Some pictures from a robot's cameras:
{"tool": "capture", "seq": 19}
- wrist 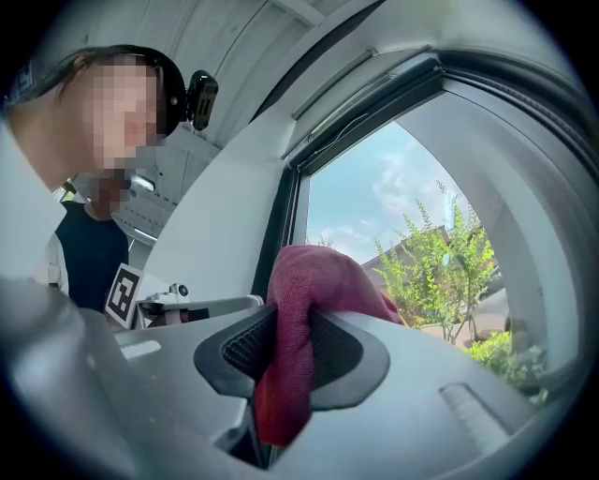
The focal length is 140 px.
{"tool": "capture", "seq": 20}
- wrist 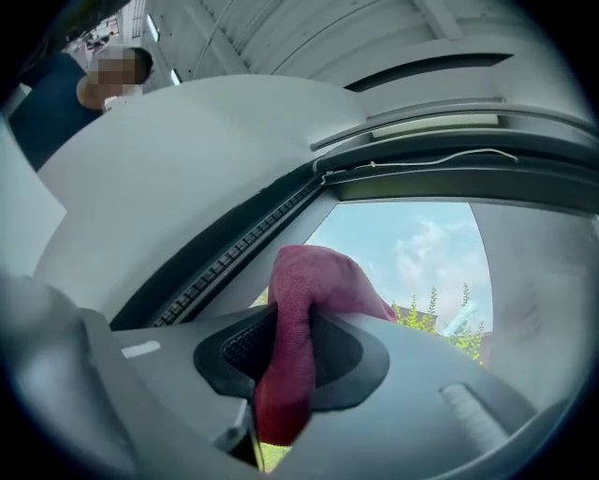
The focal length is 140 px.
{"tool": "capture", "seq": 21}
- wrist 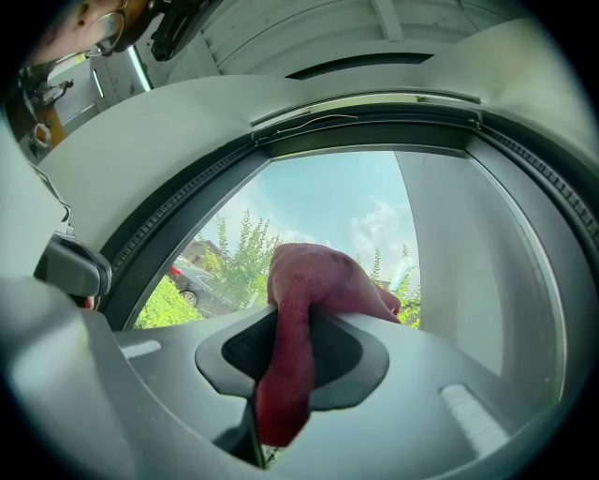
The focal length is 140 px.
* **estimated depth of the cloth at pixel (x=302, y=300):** 9.4 cm
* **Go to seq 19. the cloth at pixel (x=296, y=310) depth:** 9.5 cm
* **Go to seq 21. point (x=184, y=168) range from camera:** 28.4 cm
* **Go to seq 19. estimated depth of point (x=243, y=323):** 6.8 cm
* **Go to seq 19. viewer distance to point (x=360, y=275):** 10.5 cm
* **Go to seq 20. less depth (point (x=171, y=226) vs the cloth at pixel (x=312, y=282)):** the cloth at pixel (x=312, y=282)
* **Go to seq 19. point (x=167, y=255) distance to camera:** 21.3 cm
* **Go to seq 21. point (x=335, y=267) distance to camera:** 10.5 cm
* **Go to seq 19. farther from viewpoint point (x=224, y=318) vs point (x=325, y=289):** point (x=325, y=289)
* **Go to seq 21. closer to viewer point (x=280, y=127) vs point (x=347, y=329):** point (x=347, y=329)
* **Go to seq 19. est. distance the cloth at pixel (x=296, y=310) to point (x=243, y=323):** 4.0 cm
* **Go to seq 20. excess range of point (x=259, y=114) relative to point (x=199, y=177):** 5.0 cm
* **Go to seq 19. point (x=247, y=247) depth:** 35.2 cm
